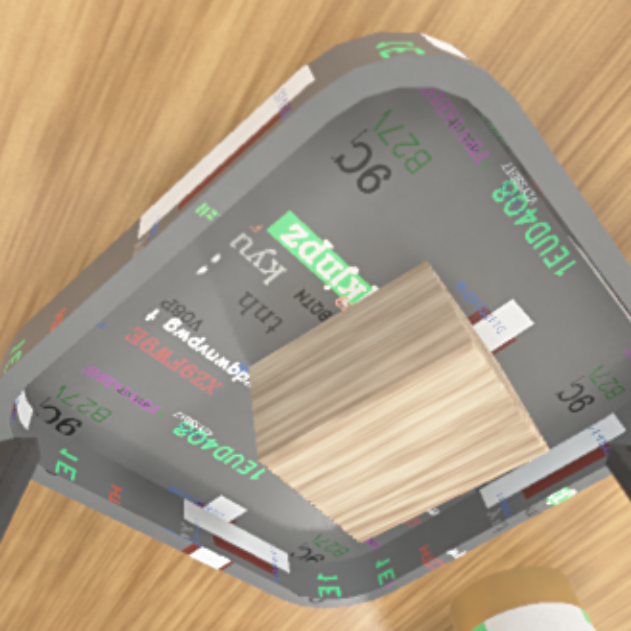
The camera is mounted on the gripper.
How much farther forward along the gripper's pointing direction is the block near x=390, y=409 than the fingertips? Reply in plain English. Approx. 2.7cm.
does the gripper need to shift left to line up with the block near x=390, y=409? no
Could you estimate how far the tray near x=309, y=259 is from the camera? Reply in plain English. I'd say 15.2cm.
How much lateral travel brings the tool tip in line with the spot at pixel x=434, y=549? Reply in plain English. Best guess: 4.7cm right.
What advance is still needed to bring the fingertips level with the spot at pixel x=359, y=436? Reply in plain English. Roughly 2.7cm.
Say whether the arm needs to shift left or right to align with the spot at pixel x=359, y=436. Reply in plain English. Hmm, right.
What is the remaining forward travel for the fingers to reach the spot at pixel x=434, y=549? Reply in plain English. About 6.6cm along the axis.
